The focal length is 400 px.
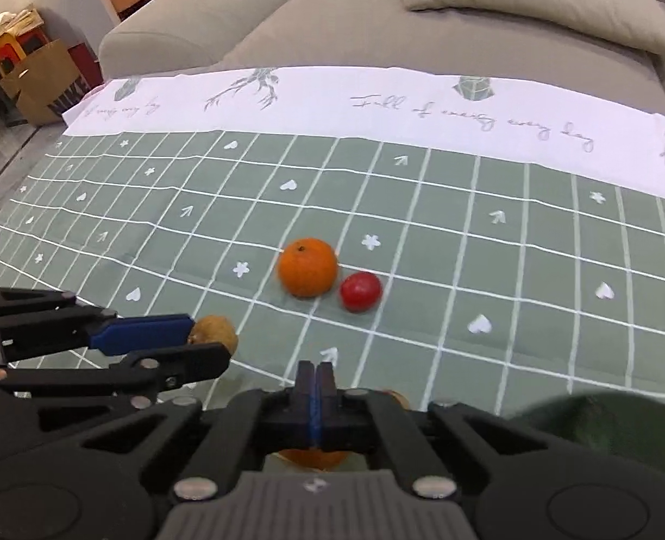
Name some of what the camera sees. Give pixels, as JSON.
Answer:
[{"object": "orange", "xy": [312, 457]}]

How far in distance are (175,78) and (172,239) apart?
37.2 cm

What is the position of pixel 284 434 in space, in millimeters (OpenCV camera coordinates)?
(-11, 40, 92)

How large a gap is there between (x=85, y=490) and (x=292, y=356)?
235mm

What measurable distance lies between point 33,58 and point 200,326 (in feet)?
6.846

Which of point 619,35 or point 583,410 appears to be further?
point 619,35

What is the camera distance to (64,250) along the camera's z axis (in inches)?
15.67

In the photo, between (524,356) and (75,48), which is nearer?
(524,356)

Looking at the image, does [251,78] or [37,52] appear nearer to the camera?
[251,78]

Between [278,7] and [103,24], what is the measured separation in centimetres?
167.6

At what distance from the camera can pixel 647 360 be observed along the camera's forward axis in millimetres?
222

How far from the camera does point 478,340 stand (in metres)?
0.262

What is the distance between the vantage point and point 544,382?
9.25 inches

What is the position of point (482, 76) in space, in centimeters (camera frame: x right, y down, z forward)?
(18.5, -23.6, 43.3)

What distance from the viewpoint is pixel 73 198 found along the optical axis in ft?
1.477

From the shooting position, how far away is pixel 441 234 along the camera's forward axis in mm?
315

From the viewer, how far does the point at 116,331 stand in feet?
0.556

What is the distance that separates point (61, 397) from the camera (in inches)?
4.49
